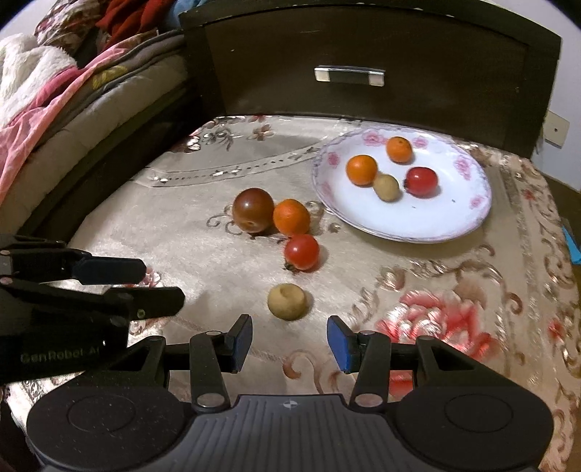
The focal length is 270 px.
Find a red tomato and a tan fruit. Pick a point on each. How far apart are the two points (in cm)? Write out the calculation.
Red tomato: at (301, 251), depth ≈ 21.4 cm
Tan fruit: at (288, 301), depth ≈ 19.0 cm
Offset across the image ≈ 3.8 cm
Depth offset = 21.4 - 19.0 = 2.4 cm
Straight-line distance = sqrt(offset across the image^2 + depth offset^2) = sqrt(3.8^2 + 2.4^2) = 4.5 cm
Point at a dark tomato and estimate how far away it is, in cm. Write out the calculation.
Position in the image: (253, 210)
Edges: (252, 234), (253, 187)
Span in the image = sqrt((253 - 252)^2 + (234 - 187)^2) = 47 px
Physical span ≈ 4.3 cm
Depth = focal length * physical span / span in the image = 270 * 4.3 / 47 = 24.7 cm
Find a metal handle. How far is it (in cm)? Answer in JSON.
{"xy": [349, 75], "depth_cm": 27.9}
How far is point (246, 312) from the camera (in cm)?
21.0
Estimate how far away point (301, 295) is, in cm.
19.6
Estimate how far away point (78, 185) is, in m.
0.270
